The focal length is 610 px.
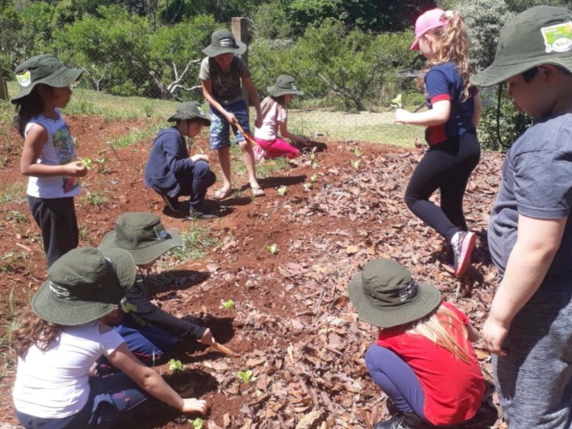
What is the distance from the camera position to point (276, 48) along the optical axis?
855 inches

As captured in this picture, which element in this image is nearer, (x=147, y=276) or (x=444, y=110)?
(x=444, y=110)

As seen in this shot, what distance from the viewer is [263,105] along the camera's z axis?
23.6 ft

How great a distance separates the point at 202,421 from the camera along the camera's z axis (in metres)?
3.04

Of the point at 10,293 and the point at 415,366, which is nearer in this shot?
the point at 415,366

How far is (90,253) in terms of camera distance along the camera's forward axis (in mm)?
2741

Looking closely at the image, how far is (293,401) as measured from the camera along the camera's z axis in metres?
3.10

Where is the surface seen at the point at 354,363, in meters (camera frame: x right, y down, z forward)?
(0.37, 0.81, 3.33)

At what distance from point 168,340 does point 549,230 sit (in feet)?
7.67

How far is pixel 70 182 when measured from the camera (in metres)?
3.79

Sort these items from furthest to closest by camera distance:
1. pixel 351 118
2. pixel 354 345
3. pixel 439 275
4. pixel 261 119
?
pixel 351 118, pixel 261 119, pixel 439 275, pixel 354 345

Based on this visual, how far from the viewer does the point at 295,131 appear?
8625 mm

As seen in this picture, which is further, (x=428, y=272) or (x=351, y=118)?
(x=351, y=118)

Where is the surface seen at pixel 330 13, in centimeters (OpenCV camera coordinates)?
(246, -1120, 3412)

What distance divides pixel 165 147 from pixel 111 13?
1468cm

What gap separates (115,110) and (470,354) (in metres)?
8.59

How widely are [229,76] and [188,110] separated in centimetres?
72

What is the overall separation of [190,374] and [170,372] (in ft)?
0.38

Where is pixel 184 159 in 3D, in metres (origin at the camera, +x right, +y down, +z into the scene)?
(-0.91, -0.49, 5.48)

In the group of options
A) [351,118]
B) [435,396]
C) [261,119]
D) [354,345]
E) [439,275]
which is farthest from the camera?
[351,118]

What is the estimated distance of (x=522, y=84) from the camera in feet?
6.34

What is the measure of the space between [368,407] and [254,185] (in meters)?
3.35

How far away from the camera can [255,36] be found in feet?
110
